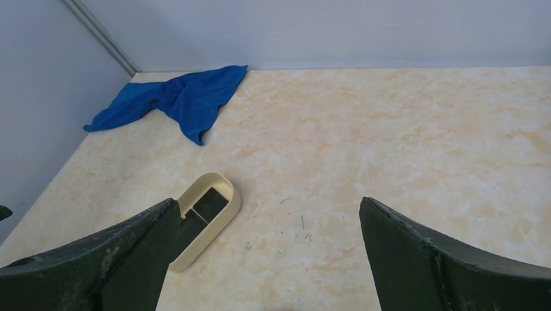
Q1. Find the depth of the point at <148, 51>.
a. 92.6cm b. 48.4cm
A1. a. 92.6cm

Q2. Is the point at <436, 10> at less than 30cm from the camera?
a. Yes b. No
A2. b. No

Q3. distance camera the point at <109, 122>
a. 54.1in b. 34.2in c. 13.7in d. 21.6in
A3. b. 34.2in

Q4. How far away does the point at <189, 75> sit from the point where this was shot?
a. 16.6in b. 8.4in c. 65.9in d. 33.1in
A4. d. 33.1in

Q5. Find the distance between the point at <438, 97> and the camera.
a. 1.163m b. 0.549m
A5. b. 0.549m

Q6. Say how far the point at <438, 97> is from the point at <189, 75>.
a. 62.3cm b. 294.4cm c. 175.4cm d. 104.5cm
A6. a. 62.3cm

